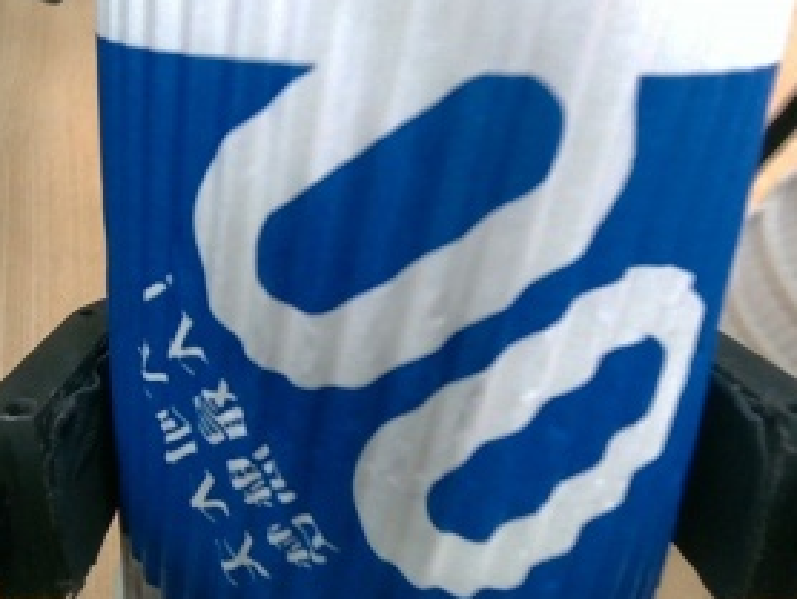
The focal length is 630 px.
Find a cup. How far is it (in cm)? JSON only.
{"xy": [431, 302], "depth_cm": 4.7}
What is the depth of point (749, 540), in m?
0.065
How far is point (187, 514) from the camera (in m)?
0.060
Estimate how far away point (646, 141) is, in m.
0.044
